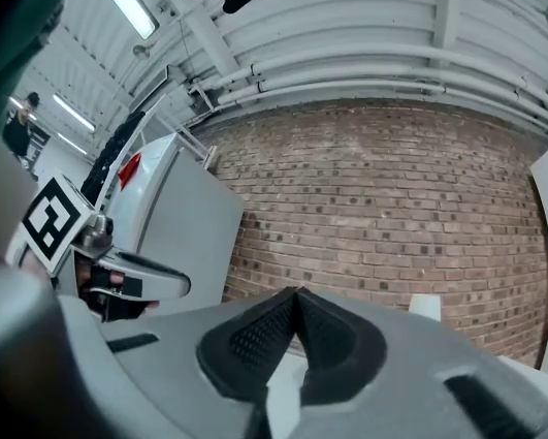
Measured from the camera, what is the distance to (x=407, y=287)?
523mm

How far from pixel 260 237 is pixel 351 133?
2.970 feet

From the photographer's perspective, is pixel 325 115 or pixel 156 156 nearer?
pixel 156 156

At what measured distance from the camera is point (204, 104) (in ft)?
4.80

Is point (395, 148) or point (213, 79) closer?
point (395, 148)

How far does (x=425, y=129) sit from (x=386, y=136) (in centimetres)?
32.5

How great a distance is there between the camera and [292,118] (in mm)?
1162

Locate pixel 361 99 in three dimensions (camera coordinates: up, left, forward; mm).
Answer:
(993, -697, 955)

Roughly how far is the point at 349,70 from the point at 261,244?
4.421 feet

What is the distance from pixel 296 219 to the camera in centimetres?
85.2

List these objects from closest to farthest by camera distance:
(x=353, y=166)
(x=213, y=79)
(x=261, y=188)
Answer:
1. (x=353, y=166)
2. (x=261, y=188)
3. (x=213, y=79)

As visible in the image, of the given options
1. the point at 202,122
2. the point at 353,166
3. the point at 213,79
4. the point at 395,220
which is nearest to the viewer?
the point at 395,220

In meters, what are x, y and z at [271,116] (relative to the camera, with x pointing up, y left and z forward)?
(0.950, 0.041, 1.281)

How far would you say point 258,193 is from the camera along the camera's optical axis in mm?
1020

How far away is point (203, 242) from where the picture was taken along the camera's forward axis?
67.8cm

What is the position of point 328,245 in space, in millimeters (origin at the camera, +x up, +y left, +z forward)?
(-131, -269, 738)

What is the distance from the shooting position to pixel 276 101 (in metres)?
1.34

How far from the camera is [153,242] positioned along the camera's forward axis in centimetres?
47.0

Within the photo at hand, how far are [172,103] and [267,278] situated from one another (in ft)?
7.08

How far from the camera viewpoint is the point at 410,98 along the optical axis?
776mm

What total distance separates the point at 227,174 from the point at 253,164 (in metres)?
0.24

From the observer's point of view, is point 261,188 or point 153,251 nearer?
point 153,251

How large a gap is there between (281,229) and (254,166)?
545 millimetres
